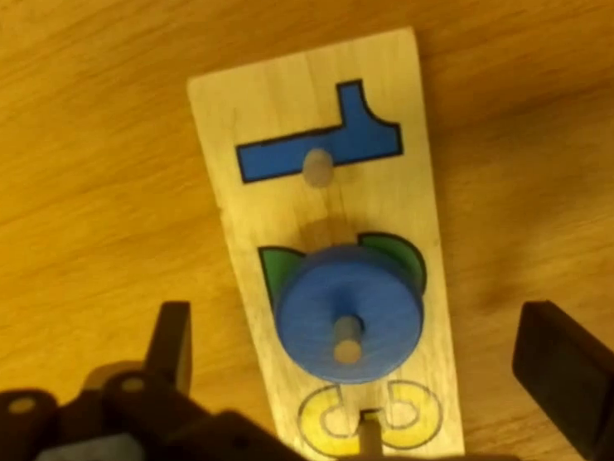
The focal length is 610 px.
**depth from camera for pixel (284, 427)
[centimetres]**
Relative to the camera, pixel (284, 427) sits at a depth of 19.0 cm.

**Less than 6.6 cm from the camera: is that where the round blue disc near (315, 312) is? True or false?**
false

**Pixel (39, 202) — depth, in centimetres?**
Pixel (39, 202) sits 17.0 cm from the camera.

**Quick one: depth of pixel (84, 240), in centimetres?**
The distance between the lens and pixel (84, 240) is 17.4 cm.

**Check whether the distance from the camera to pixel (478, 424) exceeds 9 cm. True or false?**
true

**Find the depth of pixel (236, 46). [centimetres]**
Looking through the camera, pixel (236, 46) is about 15.3 cm away.

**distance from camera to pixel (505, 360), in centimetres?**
The depth of pixel (505, 360) is 18.3 cm.

